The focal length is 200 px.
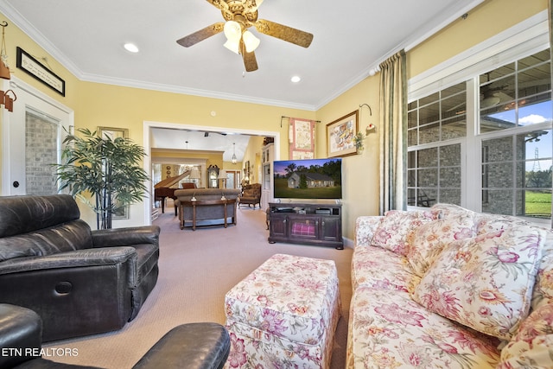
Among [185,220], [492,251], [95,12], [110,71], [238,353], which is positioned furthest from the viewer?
[185,220]

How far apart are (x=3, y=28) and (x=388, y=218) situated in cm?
429

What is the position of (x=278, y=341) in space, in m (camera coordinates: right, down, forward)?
(0.01, 0.86, 1.09)

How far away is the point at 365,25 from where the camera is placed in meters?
2.17

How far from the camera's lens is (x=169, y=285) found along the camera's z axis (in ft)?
7.03

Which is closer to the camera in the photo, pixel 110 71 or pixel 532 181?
pixel 532 181

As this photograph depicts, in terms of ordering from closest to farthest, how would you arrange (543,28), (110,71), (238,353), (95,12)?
(238,353) → (543,28) → (95,12) → (110,71)

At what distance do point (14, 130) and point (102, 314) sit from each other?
2.23m

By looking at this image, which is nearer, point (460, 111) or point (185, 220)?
point (460, 111)

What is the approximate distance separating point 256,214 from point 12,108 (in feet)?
18.7

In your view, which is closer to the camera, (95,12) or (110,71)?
(95,12)

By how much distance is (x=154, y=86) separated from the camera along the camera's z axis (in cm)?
348

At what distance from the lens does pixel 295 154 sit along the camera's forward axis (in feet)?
14.1

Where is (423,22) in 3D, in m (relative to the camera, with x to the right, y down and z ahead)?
(1.56, -1.72, 2.12)

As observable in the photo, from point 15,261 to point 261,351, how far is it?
1.60 metres

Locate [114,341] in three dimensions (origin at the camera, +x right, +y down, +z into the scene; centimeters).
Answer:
(-112, 109, 138)

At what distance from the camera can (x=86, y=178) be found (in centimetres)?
253

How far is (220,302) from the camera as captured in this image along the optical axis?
5.99 feet

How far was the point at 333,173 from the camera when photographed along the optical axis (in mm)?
3418

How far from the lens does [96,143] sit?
2.57 meters

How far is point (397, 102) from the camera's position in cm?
247

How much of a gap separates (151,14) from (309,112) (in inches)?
126

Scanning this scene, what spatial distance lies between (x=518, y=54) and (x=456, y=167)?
0.98 meters
